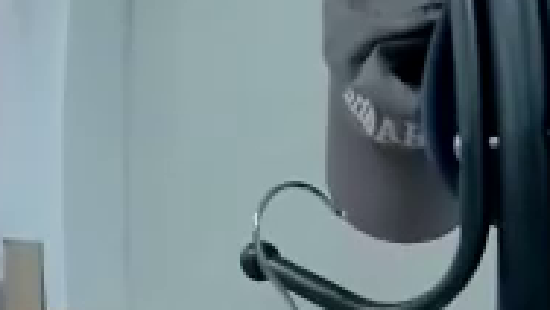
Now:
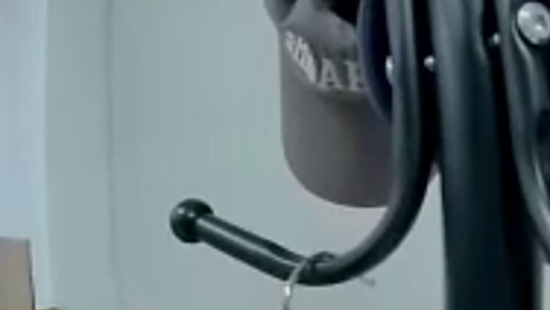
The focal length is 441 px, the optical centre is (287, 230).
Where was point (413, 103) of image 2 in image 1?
[477, 177]
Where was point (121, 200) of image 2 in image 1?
[136, 210]
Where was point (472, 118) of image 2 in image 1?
[530, 195]
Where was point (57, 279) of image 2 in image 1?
[70, 283]
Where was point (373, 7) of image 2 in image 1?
[436, 77]
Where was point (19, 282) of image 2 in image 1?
[28, 284]
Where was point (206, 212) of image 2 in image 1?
[273, 253]
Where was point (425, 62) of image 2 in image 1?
[489, 142]
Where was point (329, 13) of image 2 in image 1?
[391, 76]
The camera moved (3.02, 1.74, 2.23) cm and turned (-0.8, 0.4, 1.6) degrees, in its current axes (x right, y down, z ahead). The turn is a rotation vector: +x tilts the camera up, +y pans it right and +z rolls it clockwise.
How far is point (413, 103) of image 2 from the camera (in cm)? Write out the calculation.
Match in image 1: (477, 177)
Lens distortion: too large to triangulate
Depth ≈ 13.8 cm
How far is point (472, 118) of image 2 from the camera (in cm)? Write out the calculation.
Match in image 1: (530, 195)
Lens distortion: too large to triangulate
Depth ≈ 12.1 cm
